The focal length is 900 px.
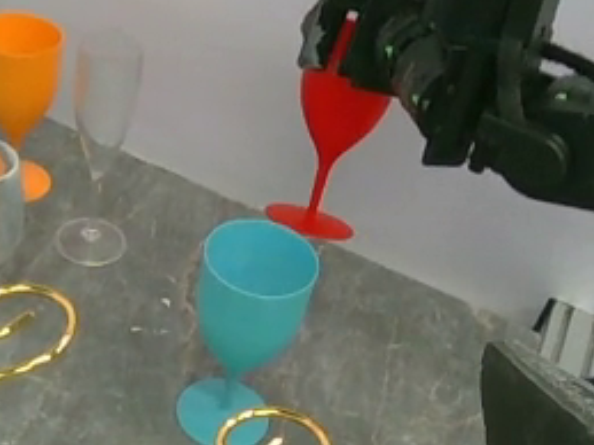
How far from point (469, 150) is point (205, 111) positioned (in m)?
0.48

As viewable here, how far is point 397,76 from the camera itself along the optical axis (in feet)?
1.85

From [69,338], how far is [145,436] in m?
0.12

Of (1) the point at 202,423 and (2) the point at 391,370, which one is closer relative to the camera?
(1) the point at 202,423

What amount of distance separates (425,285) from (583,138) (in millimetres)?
431

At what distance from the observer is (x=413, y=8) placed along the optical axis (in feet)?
1.94

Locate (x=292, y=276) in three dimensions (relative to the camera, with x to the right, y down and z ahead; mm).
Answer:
(-4, 39, 638)

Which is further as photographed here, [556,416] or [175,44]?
[175,44]

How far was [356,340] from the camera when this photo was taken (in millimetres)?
821

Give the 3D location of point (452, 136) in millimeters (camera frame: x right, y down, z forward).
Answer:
(91, -51, 540)

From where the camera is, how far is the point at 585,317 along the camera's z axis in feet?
3.02

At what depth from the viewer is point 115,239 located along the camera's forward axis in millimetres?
857

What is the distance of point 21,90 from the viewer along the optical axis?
0.79m

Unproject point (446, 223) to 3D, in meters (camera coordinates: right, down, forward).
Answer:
(0.152, 0.002, 0.938)

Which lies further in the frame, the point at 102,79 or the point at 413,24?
the point at 102,79

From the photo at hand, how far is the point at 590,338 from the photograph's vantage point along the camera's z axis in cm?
89.9

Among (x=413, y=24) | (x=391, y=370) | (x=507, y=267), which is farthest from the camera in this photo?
(x=507, y=267)

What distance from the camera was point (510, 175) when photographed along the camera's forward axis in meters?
0.51

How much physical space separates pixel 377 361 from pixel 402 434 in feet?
0.27

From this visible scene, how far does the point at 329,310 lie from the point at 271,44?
10.81 inches

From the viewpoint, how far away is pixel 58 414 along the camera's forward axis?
676 mm

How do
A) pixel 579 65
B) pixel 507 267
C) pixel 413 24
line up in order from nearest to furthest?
pixel 579 65 < pixel 413 24 < pixel 507 267

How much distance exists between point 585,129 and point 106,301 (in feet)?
1.49
